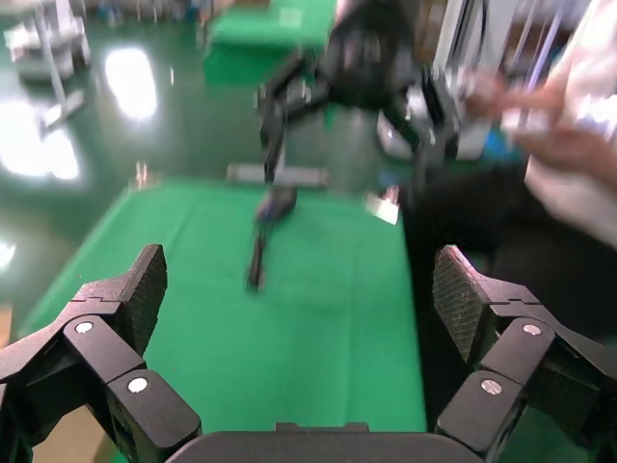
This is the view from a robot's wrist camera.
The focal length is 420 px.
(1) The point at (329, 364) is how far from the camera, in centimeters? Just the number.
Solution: 61.0
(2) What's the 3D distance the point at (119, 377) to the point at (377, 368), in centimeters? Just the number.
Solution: 57.1
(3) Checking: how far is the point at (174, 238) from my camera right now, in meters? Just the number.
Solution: 0.765
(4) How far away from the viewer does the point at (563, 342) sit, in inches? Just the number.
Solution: 4.3
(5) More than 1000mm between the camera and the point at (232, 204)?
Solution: No.
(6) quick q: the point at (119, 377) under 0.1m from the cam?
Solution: Yes.
